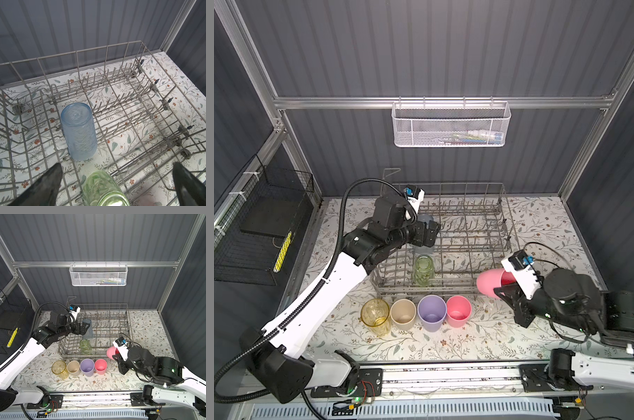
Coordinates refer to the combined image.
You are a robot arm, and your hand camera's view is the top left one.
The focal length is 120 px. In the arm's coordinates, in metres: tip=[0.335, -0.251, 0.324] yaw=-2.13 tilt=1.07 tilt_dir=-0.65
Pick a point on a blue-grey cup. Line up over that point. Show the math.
Blue-grey cup: pixel (79, 131)
Going straight down, the gripper lands at: (101, 180)
Offset right in the image ≈ -0.056 m
Offset up in the image ≈ 0.080 m
Image right, in the arm's axes = (cos(yaw), sin(yaw)) = (cos(-2.13), sin(-2.13)) = (-0.531, -0.848)
Image up, in the arm's axes = (-sin(yaw), cos(yaw)) = (0.848, -0.531)
Move = offset right · image right + offset up · image up = -0.056 · (-0.531, -0.848) + 0.080 · (0.848, -0.531) = (0.098, 0.005) m
Target = tip + move = (0.335, -0.251) + (0.098, 0.005) = (0.433, -0.246) m
Length of the move = √(0.098² + 0.005²) = 0.098 m
Already lined up (within 0.02 m)? 0.098 ≥ 0.02, so no
